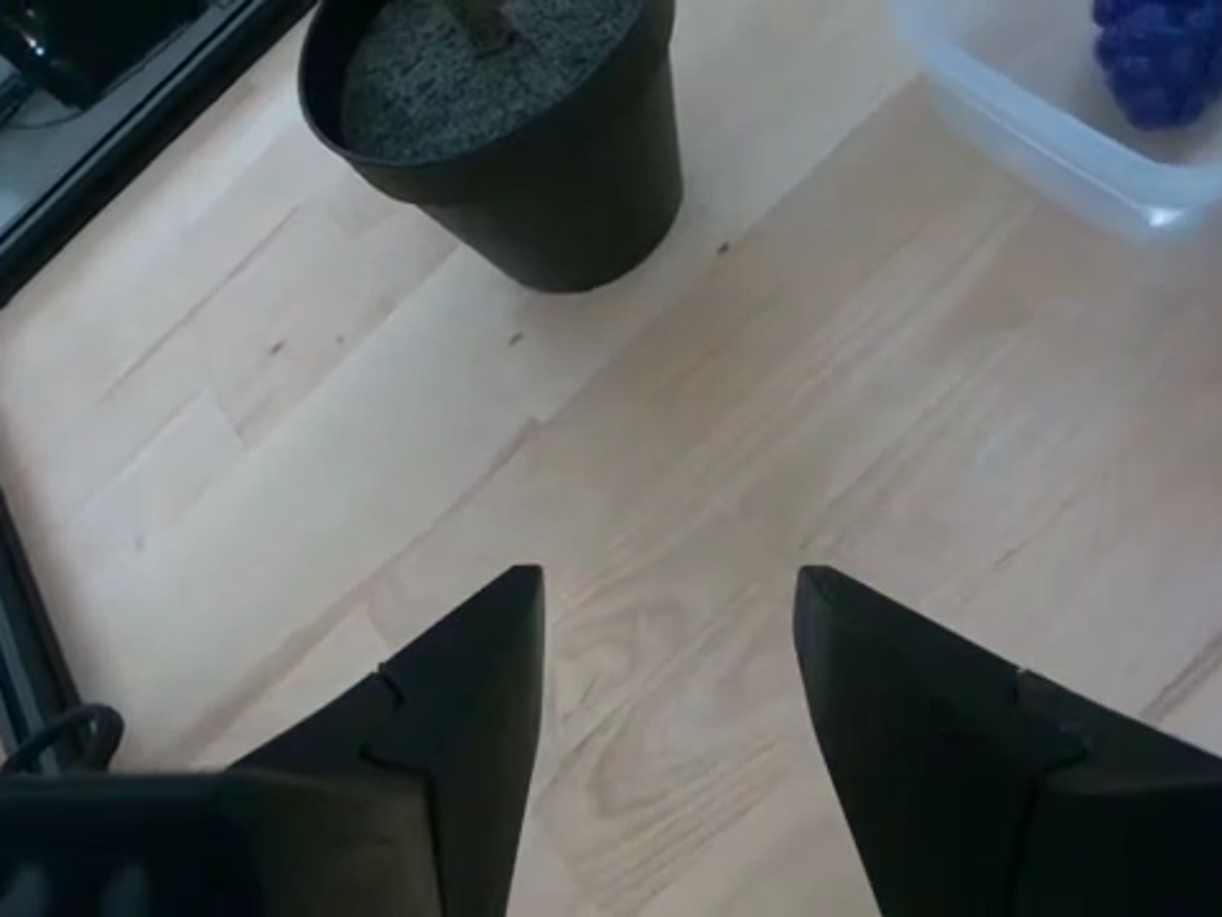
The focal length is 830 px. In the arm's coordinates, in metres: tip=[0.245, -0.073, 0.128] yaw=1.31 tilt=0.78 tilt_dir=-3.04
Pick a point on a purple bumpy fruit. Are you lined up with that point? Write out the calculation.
Purple bumpy fruit: at (1172, 42)
Where the gripper would land if lowered straight down: (800, 700)
Offset right in the picture ≈ 0.124 m
Offset up in the picture ≈ 0.174 m
Picture right, in the arm's axes = (cos(yaw), sin(yaw)) = (cos(1.31), sin(1.31)) = (0.258, 0.966)
Picture up, in the arm's axes = (-sin(yaw), cos(yaw)) = (-0.966, 0.258)
Move = offset right · picture right + offset up · picture up = 0.124 · (0.258, 0.966) + 0.174 · (-0.966, 0.258) = (-0.136, 0.165) m
Goal = tip + move = (0.245, -0.073) + (-0.136, 0.165) = (0.109, 0.092) m
Distance to move = √((-0.136)² + 0.165²) = 0.214 m
Lined up (within 0.02 m)? 0.214 ≥ 0.02, so no
